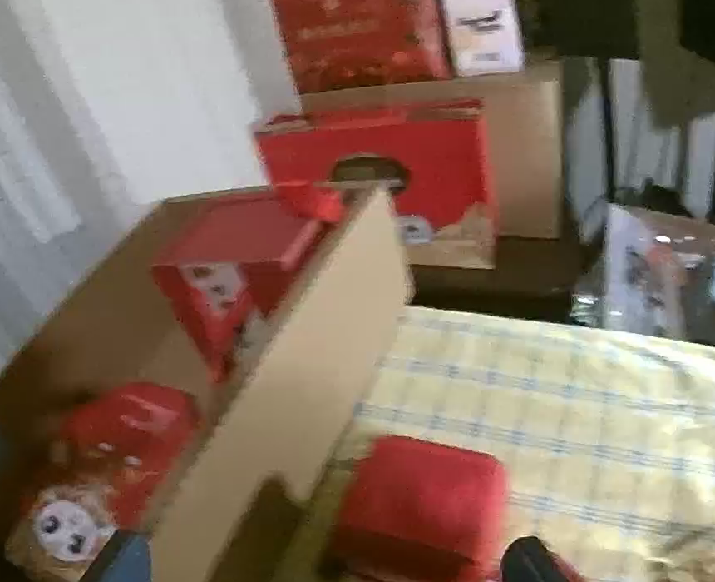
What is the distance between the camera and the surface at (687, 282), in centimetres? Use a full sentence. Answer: The camera sees the surface at (687, 282) at a depth of 61.7 centimetres.
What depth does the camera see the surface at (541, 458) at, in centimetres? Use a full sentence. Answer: Measured from the camera, the surface at (541, 458) is 30.4 centimetres away.
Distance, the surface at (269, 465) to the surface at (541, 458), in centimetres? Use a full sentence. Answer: Taking depth into account, the surface at (269, 465) and the surface at (541, 458) are 17.4 centimetres apart.
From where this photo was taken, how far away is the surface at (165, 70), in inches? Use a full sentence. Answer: Measured from the camera, the surface at (165, 70) is 19.4 inches away.
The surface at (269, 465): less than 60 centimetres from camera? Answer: yes
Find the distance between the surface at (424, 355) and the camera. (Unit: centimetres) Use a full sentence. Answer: Measured from the camera, the surface at (424, 355) is 39.7 centimetres away.
